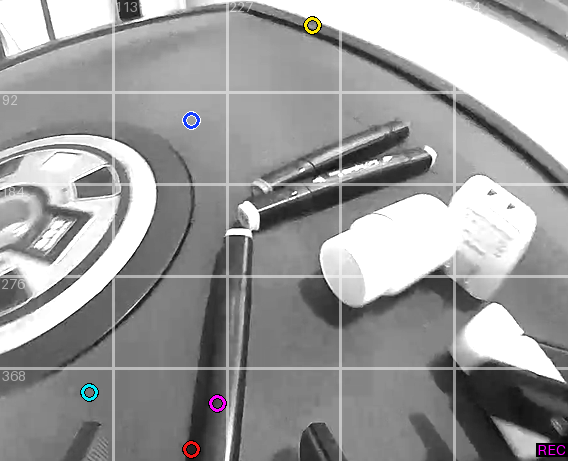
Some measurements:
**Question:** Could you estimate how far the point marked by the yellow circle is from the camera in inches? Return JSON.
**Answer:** {"result_in": 19.4}

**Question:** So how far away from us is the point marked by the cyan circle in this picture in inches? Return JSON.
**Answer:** {"result_in": 4.8}

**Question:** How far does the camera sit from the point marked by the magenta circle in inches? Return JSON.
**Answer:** {"result_in": 4.6}

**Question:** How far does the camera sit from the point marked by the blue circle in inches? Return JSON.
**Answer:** {"result_in": 10.5}

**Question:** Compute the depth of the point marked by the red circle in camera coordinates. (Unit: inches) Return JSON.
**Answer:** {"result_in": 4.3}

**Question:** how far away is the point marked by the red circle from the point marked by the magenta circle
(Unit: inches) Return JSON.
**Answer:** {"result_in": 0.7}

